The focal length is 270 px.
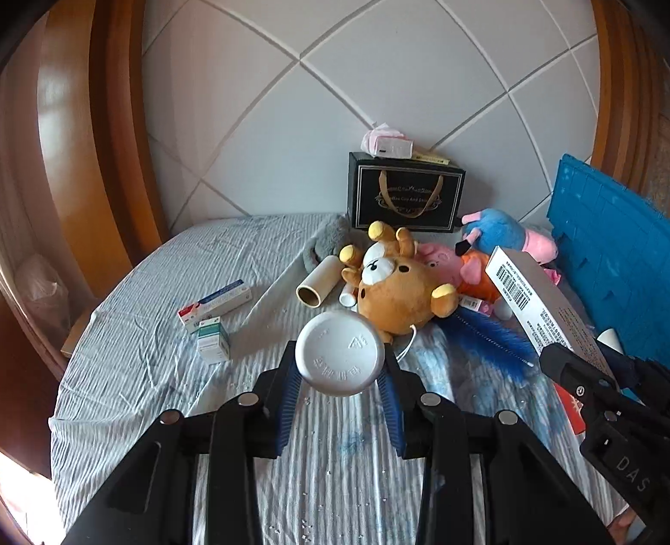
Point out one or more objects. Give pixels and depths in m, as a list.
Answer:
- bed (165, 378): 0.298 m

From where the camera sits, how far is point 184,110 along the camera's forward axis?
52.5cm

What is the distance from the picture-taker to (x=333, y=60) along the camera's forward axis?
0.49 m

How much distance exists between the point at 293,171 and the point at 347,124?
190mm

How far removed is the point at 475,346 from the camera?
34.3cm

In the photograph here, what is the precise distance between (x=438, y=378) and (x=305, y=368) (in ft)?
0.89

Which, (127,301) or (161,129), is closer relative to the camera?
(127,301)

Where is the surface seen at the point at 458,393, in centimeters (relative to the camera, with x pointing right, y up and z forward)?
(16.3, -15.8, 29.3)

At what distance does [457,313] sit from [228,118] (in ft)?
2.24

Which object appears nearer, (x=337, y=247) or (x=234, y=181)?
(x=337, y=247)

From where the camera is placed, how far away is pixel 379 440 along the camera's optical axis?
250mm

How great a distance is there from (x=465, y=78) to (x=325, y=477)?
868mm

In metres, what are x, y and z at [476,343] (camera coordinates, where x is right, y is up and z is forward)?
(0.211, -0.103, 0.342)

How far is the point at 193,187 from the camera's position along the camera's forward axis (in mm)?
661

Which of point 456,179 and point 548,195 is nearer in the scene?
point 456,179

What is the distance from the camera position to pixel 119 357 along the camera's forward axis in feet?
1.03

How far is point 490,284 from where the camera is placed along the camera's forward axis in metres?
0.40

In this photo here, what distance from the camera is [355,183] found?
0.57m
